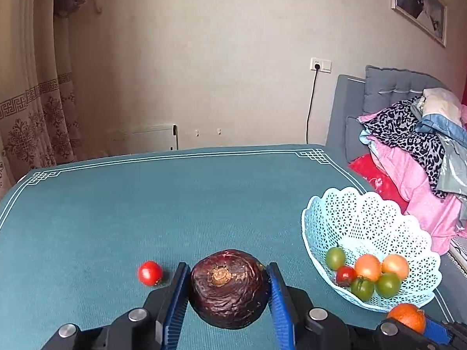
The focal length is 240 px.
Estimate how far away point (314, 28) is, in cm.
115.4
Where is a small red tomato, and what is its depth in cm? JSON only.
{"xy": [149, 273], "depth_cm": 25.7}
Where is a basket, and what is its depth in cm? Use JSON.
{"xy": [358, 211], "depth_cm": 34.7}
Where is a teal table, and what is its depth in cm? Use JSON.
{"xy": [111, 219], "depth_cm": 34.5}
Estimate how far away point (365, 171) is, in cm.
137.7
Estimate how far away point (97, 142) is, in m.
1.303
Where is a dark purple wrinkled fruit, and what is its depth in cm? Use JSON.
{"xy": [229, 290], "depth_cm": 10.2}
